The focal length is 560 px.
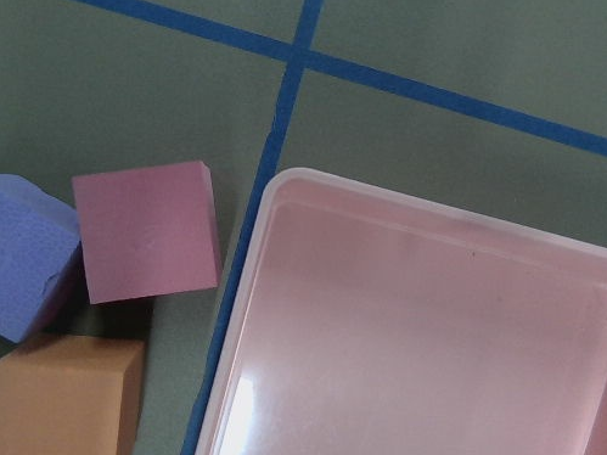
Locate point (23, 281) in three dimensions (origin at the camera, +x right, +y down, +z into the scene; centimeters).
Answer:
(-13.0, 2.5, 25.3)

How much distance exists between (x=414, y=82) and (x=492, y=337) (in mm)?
158

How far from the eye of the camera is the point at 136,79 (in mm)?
312

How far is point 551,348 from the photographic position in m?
0.35

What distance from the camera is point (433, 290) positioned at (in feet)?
1.10

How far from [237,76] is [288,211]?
81 mm

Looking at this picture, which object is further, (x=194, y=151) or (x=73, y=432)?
(x=194, y=151)

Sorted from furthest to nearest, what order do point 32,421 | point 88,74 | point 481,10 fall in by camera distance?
point 481,10, point 88,74, point 32,421

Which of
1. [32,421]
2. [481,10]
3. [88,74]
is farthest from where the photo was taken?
[481,10]

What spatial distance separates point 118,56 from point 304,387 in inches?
8.58

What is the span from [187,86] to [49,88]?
77 mm

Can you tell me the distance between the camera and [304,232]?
1.072ft

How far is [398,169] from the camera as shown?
0.33m

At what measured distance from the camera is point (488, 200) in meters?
0.34

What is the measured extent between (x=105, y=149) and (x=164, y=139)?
3.4 centimetres

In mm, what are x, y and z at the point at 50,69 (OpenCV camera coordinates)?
(-140, -87, 307)

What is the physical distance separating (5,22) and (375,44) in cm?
20.6

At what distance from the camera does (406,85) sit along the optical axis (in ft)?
1.08

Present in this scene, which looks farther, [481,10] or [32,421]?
[481,10]

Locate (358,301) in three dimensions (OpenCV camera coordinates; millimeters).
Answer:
(32, 44, 332)

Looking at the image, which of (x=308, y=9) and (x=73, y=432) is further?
(x=308, y=9)

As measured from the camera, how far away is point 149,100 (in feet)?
1.03

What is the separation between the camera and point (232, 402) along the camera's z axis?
0.33 m
